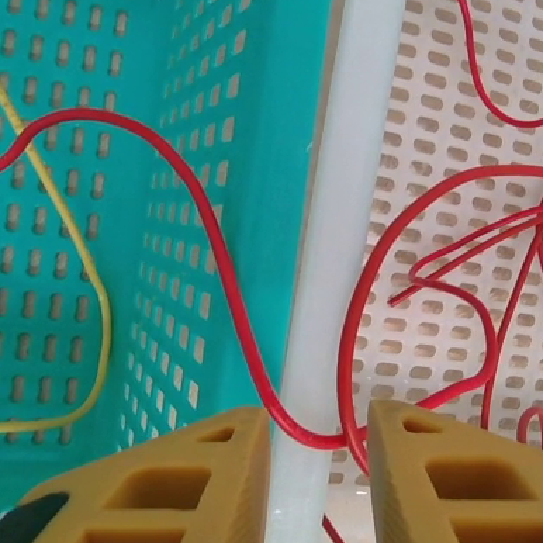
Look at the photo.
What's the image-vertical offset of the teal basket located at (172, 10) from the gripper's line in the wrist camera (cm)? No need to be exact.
up: 5 cm
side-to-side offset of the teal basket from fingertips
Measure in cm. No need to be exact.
left: 5 cm
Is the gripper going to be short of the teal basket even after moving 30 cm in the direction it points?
no
